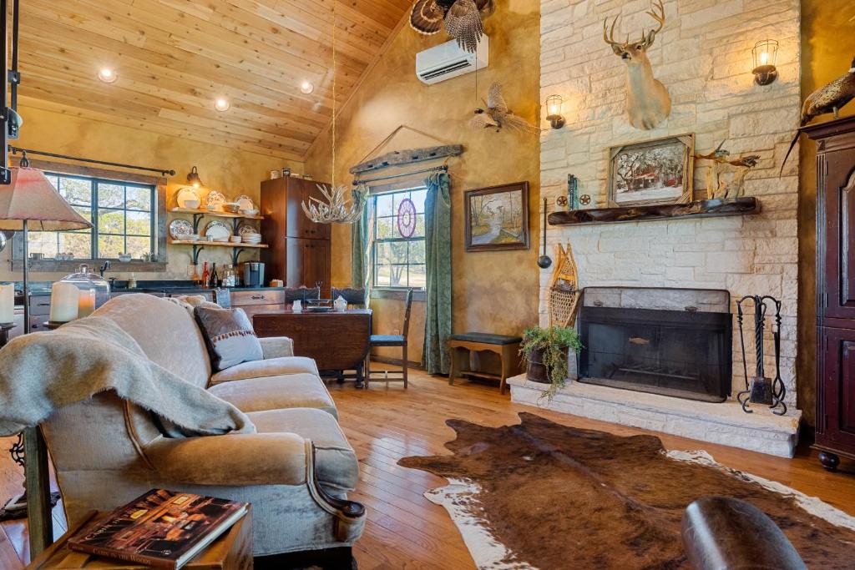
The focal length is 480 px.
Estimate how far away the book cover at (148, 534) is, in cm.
101.3
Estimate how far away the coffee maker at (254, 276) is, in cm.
585.5
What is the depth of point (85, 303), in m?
2.168
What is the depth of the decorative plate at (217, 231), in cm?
584.8
